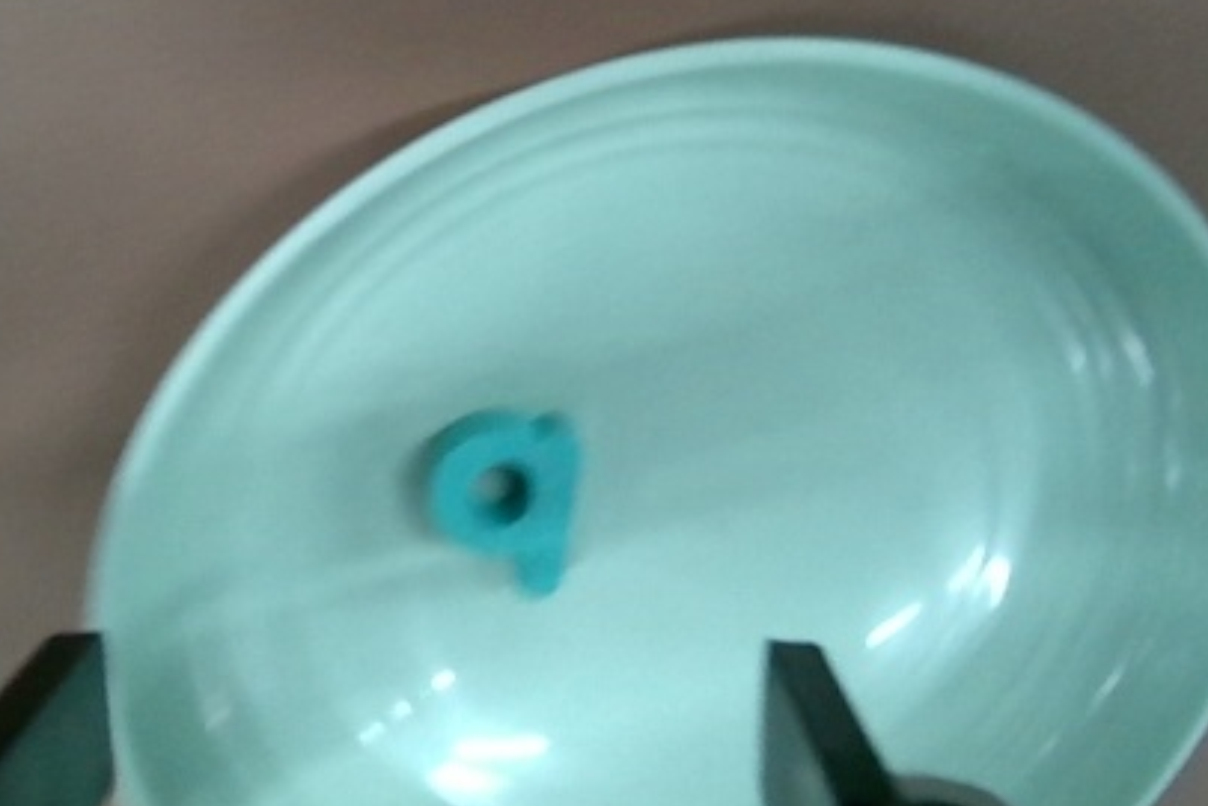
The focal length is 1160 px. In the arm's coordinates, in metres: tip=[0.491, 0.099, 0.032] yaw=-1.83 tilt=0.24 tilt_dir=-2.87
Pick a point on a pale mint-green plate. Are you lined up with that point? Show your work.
Pale mint-green plate: pixel (908, 367)
Going straight down, the gripper lands at: (430, 533)
Gap right in the image: about 0.083 m
Gap up in the image: about 0.025 m
Image right, in the arm's axes = (cos(yaw), sin(yaw)) = (cos(-1.83), sin(-1.83)) = (-0.256, -0.967)
Image up, in the arm's axes = (-sin(yaw), cos(yaw)) = (0.967, -0.256)
Move = gap right * image right + gap up * image up = 0.083 * (-0.256, -0.967) + 0.025 * (0.967, -0.256) = (0.003, -0.087) m
Goal = tip + move = (0.491, 0.099) + (0.003, -0.087) = (0.494, 0.012) m
Distance to move = sqrt(0.003^2 + (-0.087)^2) = 0.087 m
Lined up (within 0.02 m)? 0.087 >= 0.02, so no
